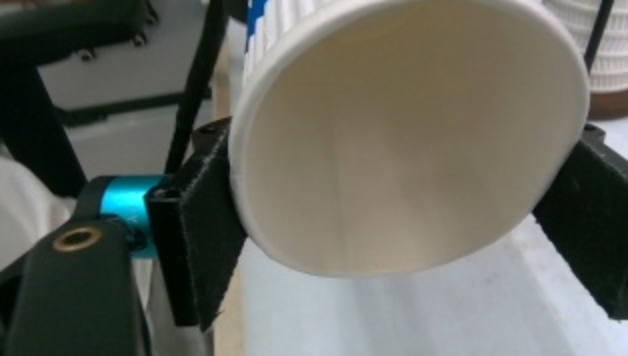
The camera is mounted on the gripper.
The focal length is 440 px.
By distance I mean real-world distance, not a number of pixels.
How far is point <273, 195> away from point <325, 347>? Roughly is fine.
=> 13 cm
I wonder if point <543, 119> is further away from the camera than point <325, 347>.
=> no
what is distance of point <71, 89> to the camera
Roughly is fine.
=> 170 cm
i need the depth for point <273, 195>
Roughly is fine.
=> 9 cm
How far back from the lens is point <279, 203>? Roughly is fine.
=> 9 cm
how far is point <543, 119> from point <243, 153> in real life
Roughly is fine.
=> 6 cm
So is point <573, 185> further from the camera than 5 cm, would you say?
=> yes
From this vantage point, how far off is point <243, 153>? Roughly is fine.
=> 8 cm
